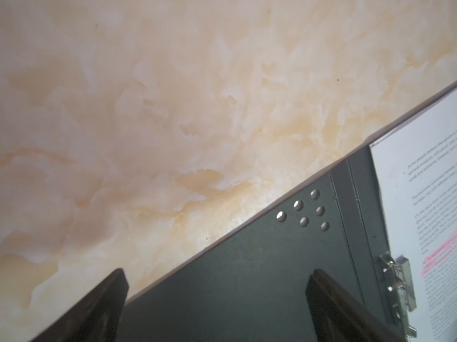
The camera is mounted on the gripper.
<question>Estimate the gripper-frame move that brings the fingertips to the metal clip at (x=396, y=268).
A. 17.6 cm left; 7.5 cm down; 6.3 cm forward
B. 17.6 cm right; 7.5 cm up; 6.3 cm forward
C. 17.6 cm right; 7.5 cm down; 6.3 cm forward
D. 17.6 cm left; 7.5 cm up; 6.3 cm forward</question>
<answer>C</answer>
